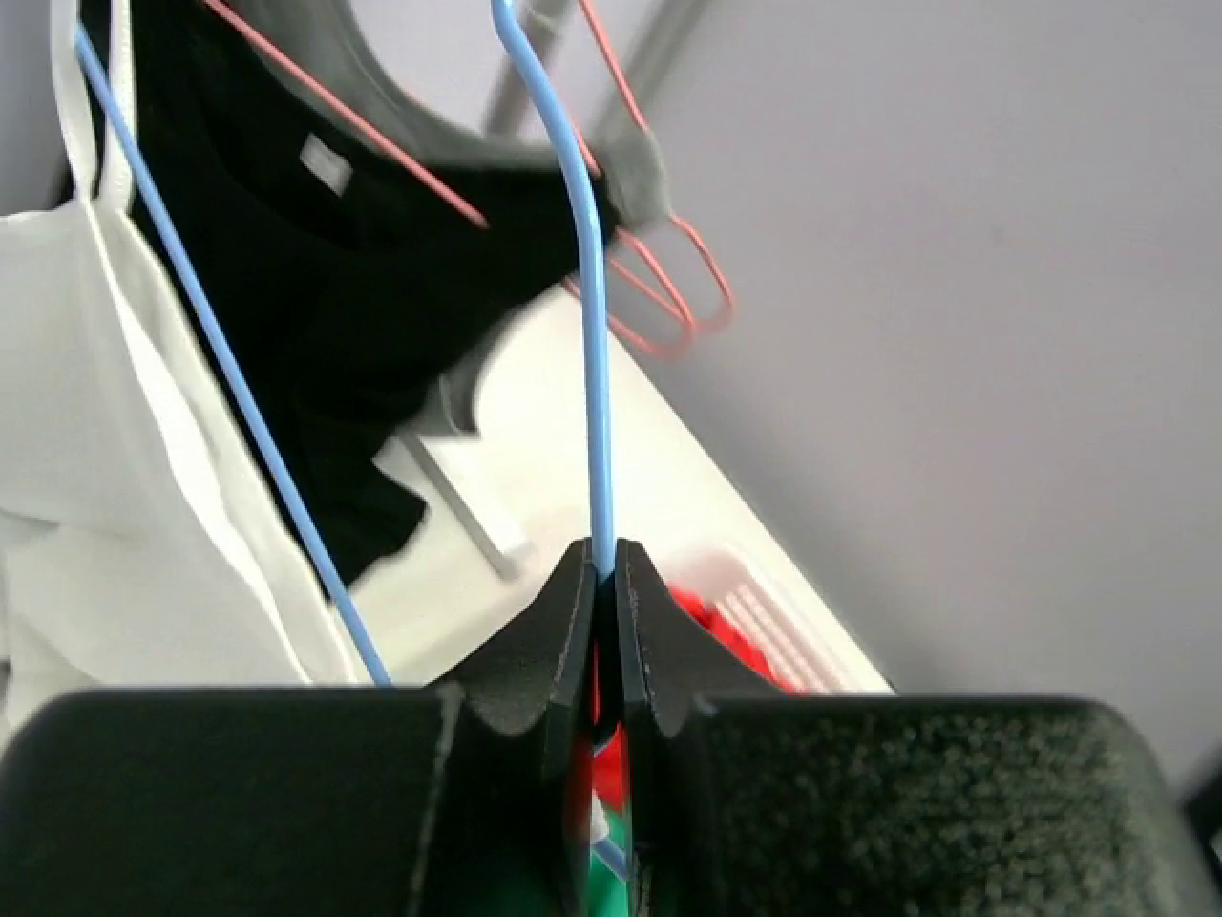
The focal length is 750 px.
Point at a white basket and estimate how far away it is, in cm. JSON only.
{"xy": [715, 574], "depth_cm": 59.8}
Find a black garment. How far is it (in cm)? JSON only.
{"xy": [350, 295], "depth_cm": 41.8}
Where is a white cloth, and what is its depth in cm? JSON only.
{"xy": [155, 568], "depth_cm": 27.2}
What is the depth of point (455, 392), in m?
0.528
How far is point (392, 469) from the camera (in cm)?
61.0
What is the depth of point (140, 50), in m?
0.366
